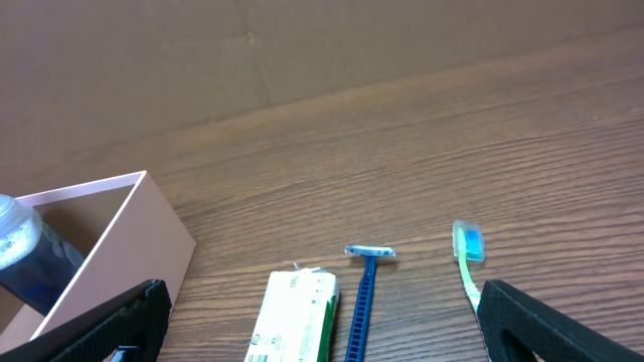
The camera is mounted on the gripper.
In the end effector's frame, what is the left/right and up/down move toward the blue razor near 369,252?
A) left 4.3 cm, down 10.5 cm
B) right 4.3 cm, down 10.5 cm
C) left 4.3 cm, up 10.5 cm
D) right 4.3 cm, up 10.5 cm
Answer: B
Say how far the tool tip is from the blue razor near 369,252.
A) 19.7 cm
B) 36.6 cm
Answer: A
